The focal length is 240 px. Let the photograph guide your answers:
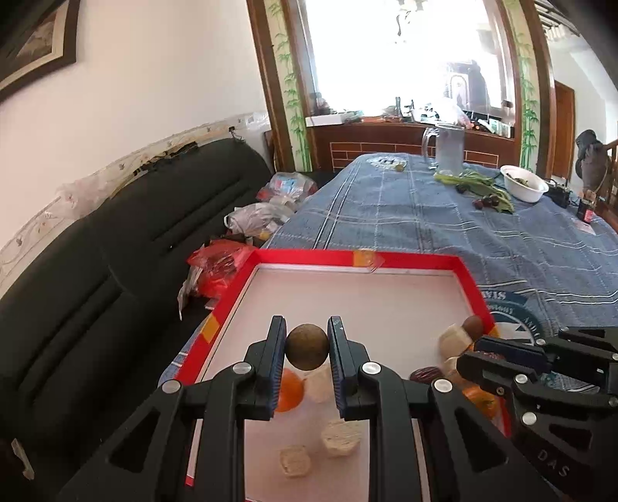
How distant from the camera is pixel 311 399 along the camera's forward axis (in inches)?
6.27

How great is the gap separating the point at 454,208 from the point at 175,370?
0.507 metres

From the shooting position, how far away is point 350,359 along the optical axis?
85 mm

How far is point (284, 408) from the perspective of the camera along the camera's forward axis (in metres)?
0.143

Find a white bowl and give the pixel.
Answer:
[523,188]

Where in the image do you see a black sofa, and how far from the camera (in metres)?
(116, 247), 0.631 metres

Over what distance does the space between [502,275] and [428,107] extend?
124.4 cm

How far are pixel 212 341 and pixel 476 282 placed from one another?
0.308 meters

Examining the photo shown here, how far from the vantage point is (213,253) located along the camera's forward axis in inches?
28.67

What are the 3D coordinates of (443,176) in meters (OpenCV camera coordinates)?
(0.345, -0.214, 0.504)

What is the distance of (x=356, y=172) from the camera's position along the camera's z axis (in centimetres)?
59.3

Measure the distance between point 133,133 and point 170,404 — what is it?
48.47 inches

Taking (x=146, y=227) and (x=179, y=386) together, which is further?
(x=146, y=227)

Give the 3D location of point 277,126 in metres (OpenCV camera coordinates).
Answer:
(-0.191, -0.880, 1.370)

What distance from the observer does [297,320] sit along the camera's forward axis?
0.230 m

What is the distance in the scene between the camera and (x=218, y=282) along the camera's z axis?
714 millimetres

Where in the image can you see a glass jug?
(448, 149)

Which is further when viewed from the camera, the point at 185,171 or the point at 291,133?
the point at 291,133

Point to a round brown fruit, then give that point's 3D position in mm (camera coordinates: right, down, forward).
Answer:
(307,346), at (1, 39, 105)

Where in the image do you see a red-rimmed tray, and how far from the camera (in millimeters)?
(469, 278), 217 millimeters

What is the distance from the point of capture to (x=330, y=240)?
0.354m

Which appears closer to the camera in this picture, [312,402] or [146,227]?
[312,402]
